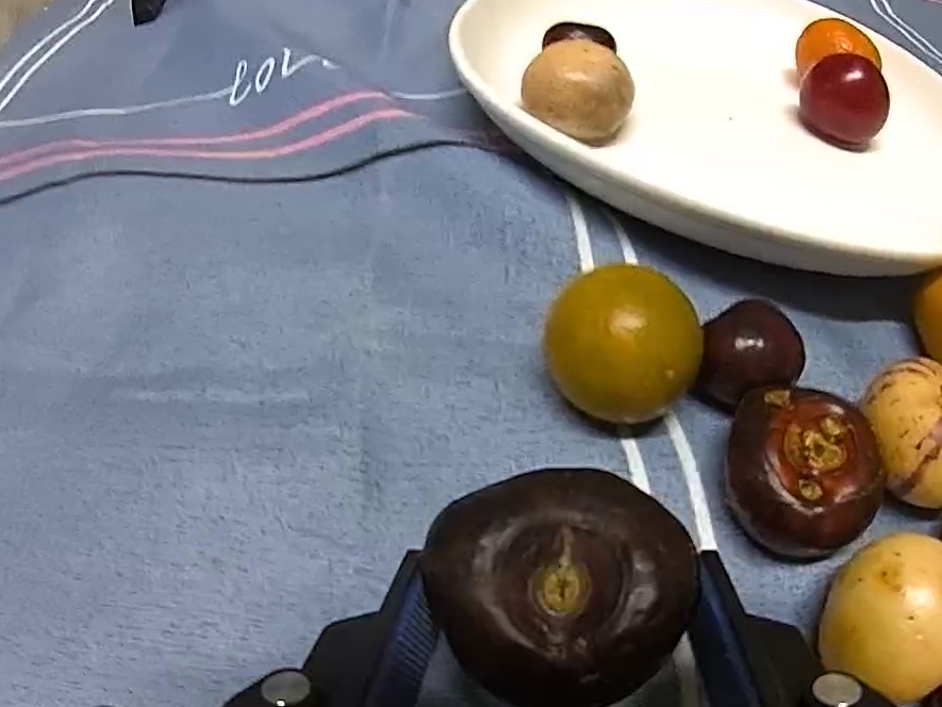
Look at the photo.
Question: If your eyes travel down the frame, which of the small dark fruit at column 750, row 344 or the dark wrinkled fruit at column 556, row 579 is the final one they meet?
A: the small dark fruit
B: the dark wrinkled fruit
Answer: B

Question: Listing them left to right as the camera sees them, which should I name first, the tan round fruit at column 905, row 604 or the small dark fruit at column 750, row 344?
A: the tan round fruit
B: the small dark fruit
Answer: B

Question: If I'm facing the camera, should I look to my left or right of the dark wrinkled fruit at column 556, row 579 to find the small dark fruit at column 750, row 344?
A: left
B: right
Answer: A

Question: Which side of the tan round fruit at column 905, row 604 is the midpoint between the dark wrinkled fruit at column 556, row 579 and the tan round fruit at column 905, row 604, right or left?
A: right
B: left
Answer: B

Question: Which side of the white plate at column 715, row 157 do I nudge, left or right, so it ends up farther from the middle of the image?
A: right
B: left
Answer: B

